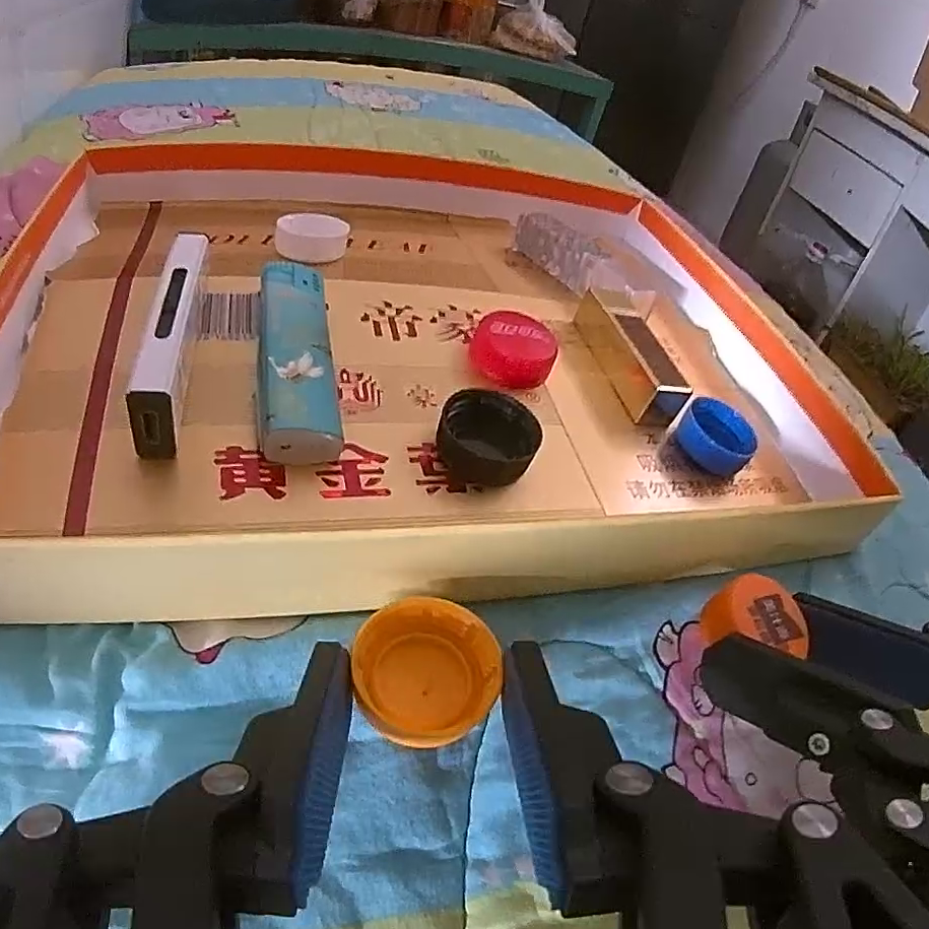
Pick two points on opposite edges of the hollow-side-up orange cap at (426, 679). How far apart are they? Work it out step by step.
True size ~ 3.2 cm
Endpoints: (426, 597), (426, 748)
Size in the image = 748 - 597 = 151 px
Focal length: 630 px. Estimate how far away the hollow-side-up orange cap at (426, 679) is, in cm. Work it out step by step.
Distance = focal length * true size / size in the image = 630 * 3.2 / 151 = 13.4 cm
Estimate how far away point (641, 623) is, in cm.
16.0
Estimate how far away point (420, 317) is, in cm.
22.3
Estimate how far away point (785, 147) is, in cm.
131.2
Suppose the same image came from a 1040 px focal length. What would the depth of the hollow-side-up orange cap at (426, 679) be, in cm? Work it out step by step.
Distance = focal length * true size / size in the image = 1040 * 3.2 / 151 = 22.0 cm
